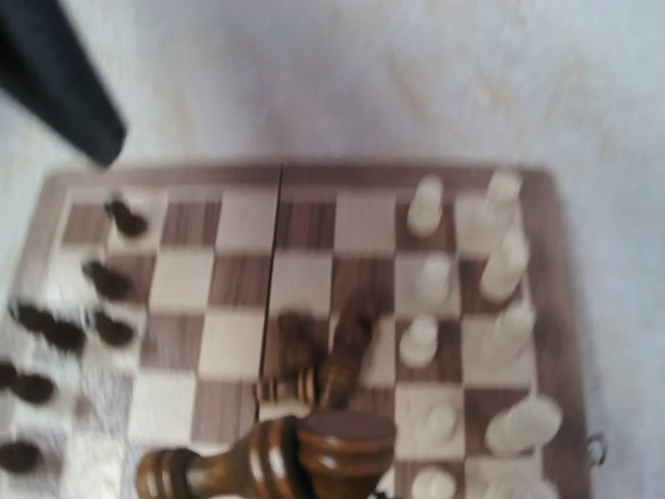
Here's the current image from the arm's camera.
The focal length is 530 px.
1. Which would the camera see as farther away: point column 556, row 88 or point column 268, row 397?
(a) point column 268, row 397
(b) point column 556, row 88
b
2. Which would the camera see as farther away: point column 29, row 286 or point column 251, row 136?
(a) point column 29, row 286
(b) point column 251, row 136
b
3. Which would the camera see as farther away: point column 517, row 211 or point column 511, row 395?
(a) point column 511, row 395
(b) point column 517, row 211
b
